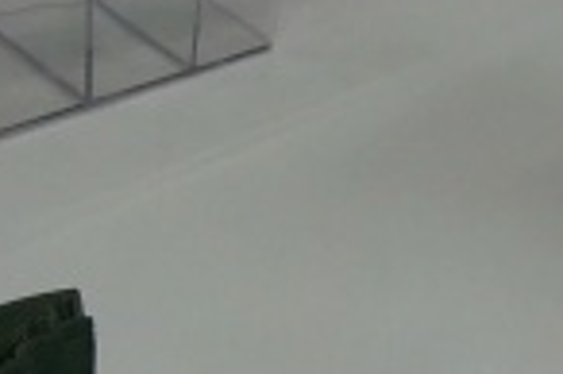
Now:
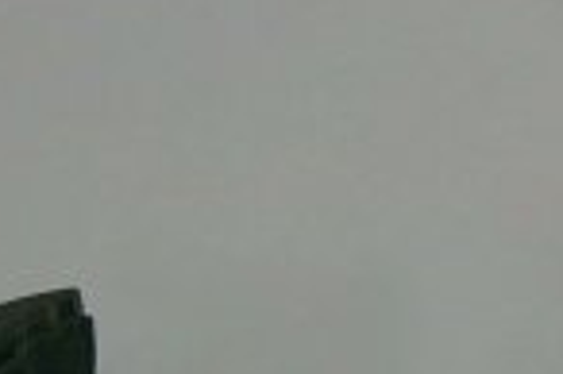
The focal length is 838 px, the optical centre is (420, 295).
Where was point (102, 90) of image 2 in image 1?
out of view
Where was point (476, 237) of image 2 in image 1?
out of view
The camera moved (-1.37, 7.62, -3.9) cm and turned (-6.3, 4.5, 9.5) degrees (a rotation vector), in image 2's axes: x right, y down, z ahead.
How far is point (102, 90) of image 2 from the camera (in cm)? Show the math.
Same point in image 1: out of view, so can't triangulate
Estimated depth ≈ 20.6 cm
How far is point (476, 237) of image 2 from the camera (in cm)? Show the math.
Same point in image 1: out of view, so can't triangulate
Estimated depth ≈ 19.9 cm
